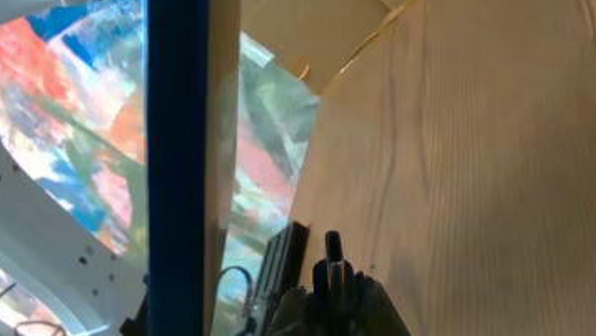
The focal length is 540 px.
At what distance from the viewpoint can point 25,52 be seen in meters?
1.084

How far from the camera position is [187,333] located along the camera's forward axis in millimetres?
77

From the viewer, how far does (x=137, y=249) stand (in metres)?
1.488

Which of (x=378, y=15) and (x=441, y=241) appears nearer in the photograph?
(x=441, y=241)

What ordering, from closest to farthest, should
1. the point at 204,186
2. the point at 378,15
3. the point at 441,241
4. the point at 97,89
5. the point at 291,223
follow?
the point at 204,186 → the point at 441,241 → the point at 291,223 → the point at 378,15 → the point at 97,89

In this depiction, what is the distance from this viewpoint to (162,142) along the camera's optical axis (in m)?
0.068

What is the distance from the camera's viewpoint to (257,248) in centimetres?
136.3

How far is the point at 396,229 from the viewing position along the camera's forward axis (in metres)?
0.505

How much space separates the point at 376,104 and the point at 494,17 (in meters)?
0.201

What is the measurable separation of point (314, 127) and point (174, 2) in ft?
2.696

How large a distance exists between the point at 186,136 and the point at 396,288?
41.3 centimetres

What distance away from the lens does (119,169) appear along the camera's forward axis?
127.1 cm

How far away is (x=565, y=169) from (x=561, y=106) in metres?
0.064

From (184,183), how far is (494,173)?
0.395 m

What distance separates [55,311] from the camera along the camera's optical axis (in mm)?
440

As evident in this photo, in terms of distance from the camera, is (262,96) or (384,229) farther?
(262,96)

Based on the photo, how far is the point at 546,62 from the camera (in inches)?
17.54

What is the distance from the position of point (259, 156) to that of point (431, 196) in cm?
69.2

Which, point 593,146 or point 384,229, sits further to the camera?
point 384,229

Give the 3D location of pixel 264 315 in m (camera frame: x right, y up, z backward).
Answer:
(-0.034, -0.153, -0.583)

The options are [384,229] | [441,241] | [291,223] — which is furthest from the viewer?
[291,223]

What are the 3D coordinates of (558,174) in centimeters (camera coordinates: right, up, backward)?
(17.9, -0.5, -36.6)

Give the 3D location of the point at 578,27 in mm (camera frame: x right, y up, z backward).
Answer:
(235, 117, -435)
